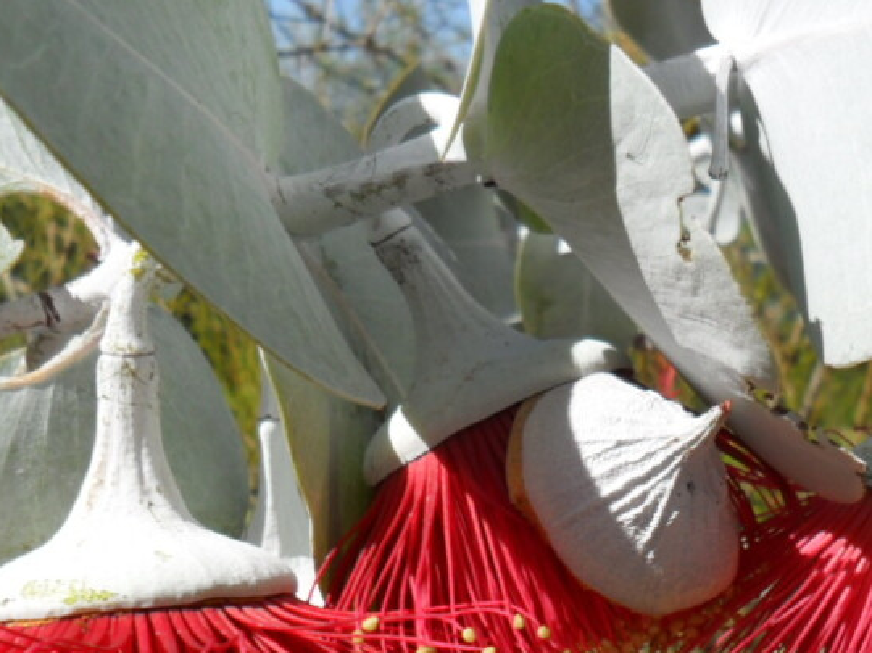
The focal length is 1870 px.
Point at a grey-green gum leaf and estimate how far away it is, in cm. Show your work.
Location: (635, 220)
Edges: (510, 21), (843, 500)
Apparent size = √((843 − 510)² + (500 − 21)²) = 583 px
Physical size ≈ 8.8 cm
Distance = focal length × physical size ÷ apparent size = 1870 × 8.8 ÷ 583 = 28.2 cm
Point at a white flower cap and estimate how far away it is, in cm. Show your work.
Location: (126, 503)
Edges: (113, 610), (145, 252)
Apparent size = √((145 − 113)² + (610 − 252)²) = 359 px
Physical size ≈ 6.0 cm
Distance = focal length × physical size ÷ apparent size = 1870 × 6.0 ÷ 359 = 31.3 cm
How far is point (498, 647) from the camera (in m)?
0.318
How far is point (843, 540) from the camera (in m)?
0.330
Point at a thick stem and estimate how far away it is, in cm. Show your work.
Location: (129, 411)
Edges: (129, 260), (129, 508)
Apparent size = 508 − 260 = 248 px
Physical size ≈ 4.2 cm
Distance = focal length × physical size ÷ apparent size = 1870 × 4.2 ÷ 248 = 31.7 cm
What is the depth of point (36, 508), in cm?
34.2
